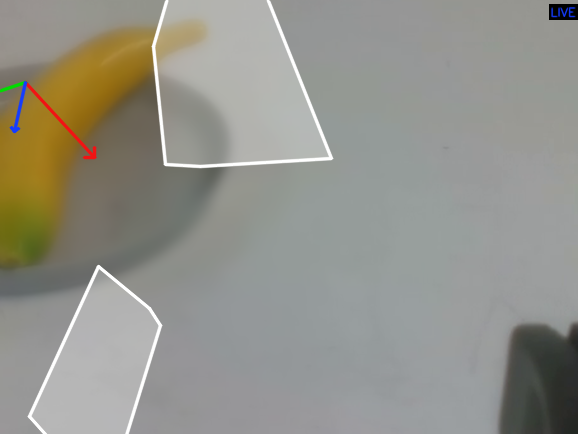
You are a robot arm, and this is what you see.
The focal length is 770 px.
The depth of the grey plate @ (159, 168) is 40.2 cm.
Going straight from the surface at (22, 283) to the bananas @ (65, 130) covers 9.2 cm.
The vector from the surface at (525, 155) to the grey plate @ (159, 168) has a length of 19.9 cm.
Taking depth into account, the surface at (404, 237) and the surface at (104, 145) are 17.0 cm apart.
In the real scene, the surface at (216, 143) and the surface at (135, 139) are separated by 4.9 cm, point to point.
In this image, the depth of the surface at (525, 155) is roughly 42.9 cm.
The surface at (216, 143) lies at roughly 40.7 cm from the camera.
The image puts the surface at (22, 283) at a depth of 32.2 cm.
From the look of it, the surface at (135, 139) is 42.3 cm from the camera.
